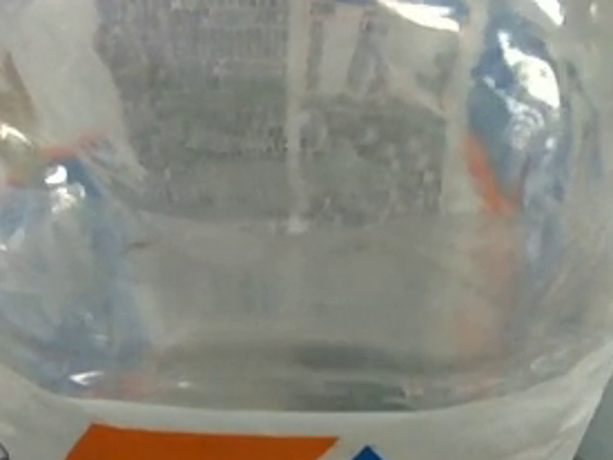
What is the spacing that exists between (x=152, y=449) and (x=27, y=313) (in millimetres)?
14

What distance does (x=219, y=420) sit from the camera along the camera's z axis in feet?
0.215

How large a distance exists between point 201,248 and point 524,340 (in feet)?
0.087

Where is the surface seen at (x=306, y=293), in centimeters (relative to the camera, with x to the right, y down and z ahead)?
(0.0, 0.5, 6.7)

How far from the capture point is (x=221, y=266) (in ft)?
0.215

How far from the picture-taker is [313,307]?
2.62 inches

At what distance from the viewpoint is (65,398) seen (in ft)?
0.213

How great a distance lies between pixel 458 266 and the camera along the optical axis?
0.069 meters

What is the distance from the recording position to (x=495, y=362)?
0.224 feet

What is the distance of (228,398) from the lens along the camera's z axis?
0.214 ft

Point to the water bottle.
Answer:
(297, 318)

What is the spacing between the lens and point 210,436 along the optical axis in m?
0.066

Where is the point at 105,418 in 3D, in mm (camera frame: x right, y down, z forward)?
(-15, 14, 65)

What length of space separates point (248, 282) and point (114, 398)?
0.52 inches
